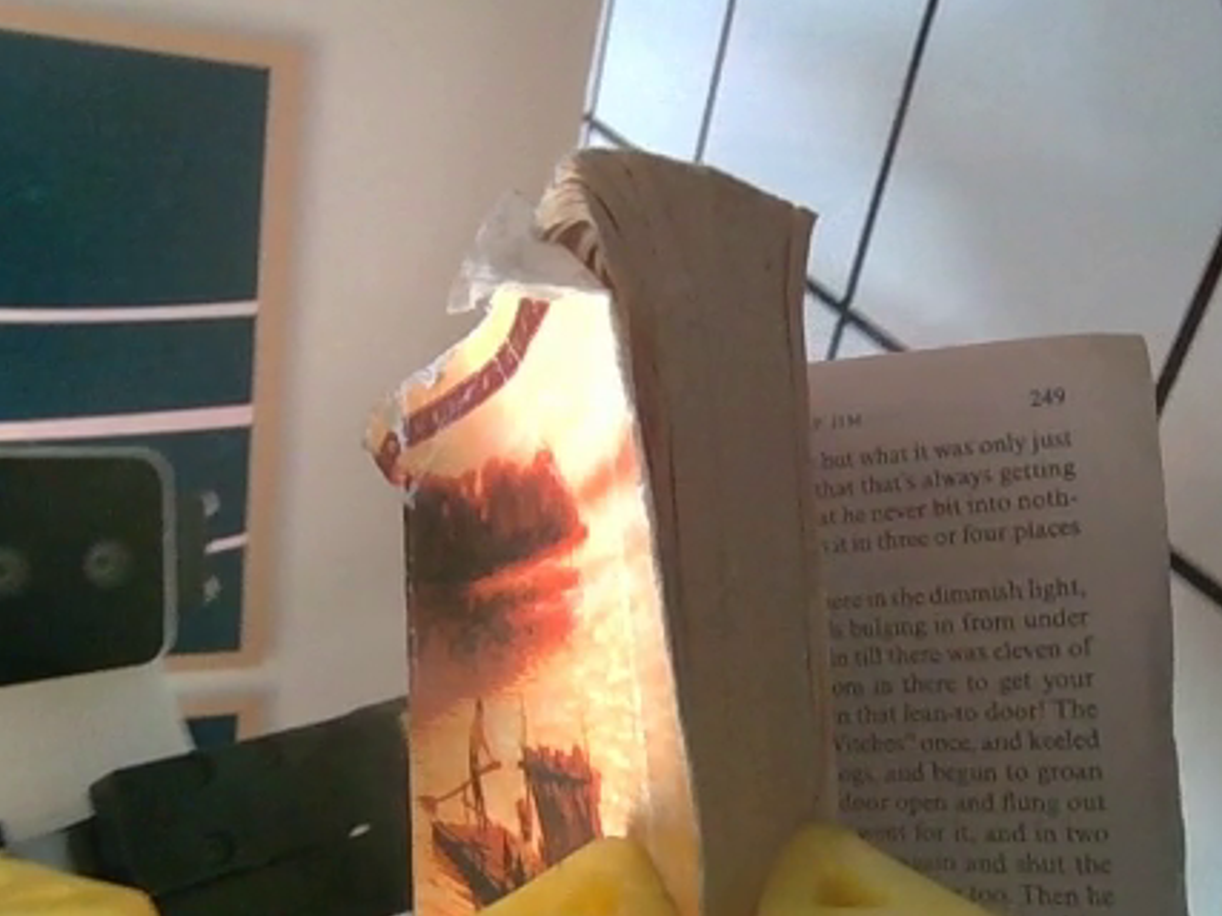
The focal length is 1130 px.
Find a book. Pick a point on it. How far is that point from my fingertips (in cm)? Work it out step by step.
Where the fingertips would meet: pixel (722, 904), depth ≈ 9.3 cm
Book: pixel (739, 591), depth ≈ 8.2 cm
Forward = object depth − fingertip depth = 8.2 − 9.3 = -1.1 cm
Right of the fingertips ≈ 0.1 cm
Down from the fingertips ≈ -2.7 cm
Distance = √(forward² + right² + down²) = √((-1.1)² + 0.1² + (-2.7)²) = 2.9 cm
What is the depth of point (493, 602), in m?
0.11
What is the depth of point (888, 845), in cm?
11.5
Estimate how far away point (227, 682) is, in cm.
61.0
